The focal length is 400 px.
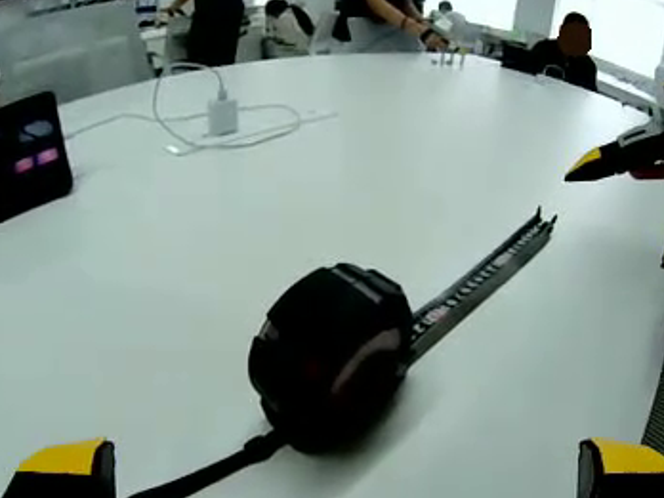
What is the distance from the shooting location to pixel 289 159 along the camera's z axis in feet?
1.637

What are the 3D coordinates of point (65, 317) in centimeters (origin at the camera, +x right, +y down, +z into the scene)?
(-20.4, 5.0, 25.8)

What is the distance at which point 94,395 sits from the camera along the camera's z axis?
0.207 meters

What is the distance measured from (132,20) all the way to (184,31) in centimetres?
174.4

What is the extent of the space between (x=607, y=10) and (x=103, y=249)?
553.7cm

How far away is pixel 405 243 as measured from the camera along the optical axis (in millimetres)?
354

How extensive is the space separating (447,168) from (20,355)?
1.645ft

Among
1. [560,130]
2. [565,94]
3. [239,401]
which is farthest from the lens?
[565,94]

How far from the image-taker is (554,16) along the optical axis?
398.5 centimetres

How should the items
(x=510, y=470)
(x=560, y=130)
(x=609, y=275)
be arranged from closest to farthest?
1. (x=510, y=470)
2. (x=609, y=275)
3. (x=560, y=130)

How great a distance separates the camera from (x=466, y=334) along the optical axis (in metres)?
0.265

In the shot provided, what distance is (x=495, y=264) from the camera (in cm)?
31.9

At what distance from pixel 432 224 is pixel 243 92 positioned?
58.5 centimetres

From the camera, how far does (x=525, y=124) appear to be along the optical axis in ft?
2.417

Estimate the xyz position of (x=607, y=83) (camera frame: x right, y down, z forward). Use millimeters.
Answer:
(2536, -1585, 2896)

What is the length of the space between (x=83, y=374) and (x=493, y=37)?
5708mm

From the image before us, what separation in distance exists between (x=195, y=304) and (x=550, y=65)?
5.999ft

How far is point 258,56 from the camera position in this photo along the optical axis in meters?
2.977

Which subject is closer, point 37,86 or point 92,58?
point 37,86

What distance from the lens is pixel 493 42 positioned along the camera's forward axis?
4.534 m

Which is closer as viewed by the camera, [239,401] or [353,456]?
[353,456]

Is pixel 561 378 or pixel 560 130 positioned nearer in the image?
pixel 561 378

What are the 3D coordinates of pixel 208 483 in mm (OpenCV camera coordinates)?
(-63, 116, 171)
